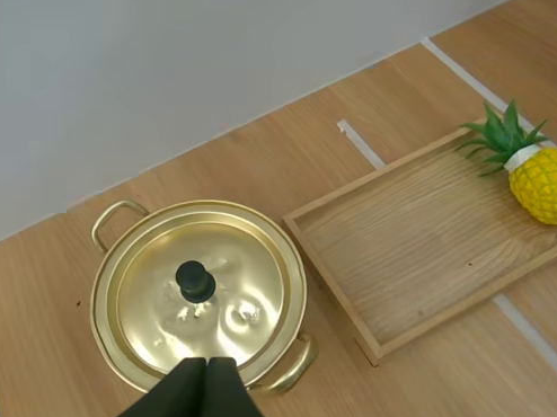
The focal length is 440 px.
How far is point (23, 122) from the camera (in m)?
0.376
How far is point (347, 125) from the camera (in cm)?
50.0
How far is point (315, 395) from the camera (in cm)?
37.2
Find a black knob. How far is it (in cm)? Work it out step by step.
Pixel: (194, 278)
Edge pixels: (186, 262), (205, 301)
Size in pixels = √((205 − 186)² + (301 − 262)²) = 43 px
Real size ≈ 3.3 cm
Distance from the camera = focal length × real size / size in pixels = 440 × 3.3 / 43 = 33.8 cm
